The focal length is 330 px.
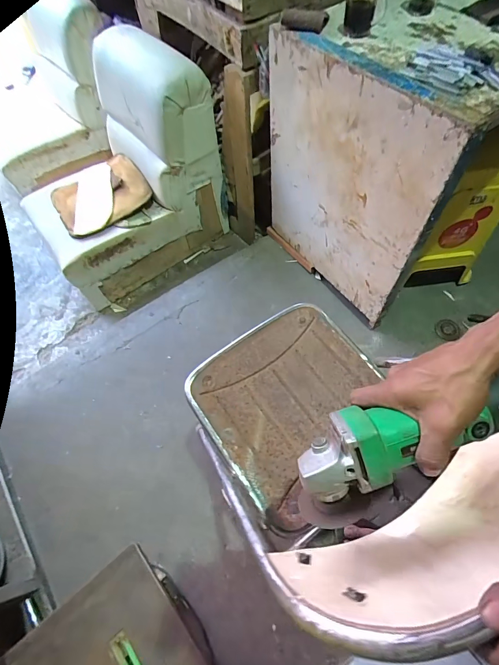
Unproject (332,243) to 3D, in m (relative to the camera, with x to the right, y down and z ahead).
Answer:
(0.276, -0.295, 1.096)

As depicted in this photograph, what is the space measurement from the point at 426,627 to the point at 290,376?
1.538 feet

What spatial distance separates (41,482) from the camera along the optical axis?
1003 mm

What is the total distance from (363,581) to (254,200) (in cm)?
128.2

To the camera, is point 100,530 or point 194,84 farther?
point 194,84

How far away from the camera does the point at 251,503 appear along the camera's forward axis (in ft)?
1.962

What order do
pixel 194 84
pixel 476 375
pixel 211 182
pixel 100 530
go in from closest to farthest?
pixel 476 375 → pixel 100 530 → pixel 194 84 → pixel 211 182

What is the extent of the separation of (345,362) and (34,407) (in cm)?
100.0

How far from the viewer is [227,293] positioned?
51.57 inches

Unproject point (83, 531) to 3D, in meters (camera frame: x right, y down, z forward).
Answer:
(-0.472, 0.566, 0.942)

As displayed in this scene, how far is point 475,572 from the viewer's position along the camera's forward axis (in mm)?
288

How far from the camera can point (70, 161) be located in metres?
1.557

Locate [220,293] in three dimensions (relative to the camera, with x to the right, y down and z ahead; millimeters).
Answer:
(-115, -154, 1307)

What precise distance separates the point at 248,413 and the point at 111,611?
48.8 cm

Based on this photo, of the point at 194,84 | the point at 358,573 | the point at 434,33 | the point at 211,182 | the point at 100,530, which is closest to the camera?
the point at 358,573

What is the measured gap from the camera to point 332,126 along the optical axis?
83.7 cm

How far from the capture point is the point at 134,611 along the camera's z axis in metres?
0.676

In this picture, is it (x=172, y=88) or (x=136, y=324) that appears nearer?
(x=172, y=88)

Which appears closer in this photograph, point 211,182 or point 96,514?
point 96,514

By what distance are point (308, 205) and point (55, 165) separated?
1241 mm

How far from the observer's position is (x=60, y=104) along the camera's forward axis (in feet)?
5.042

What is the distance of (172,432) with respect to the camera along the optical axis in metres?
1.080

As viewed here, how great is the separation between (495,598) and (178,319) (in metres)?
1.118
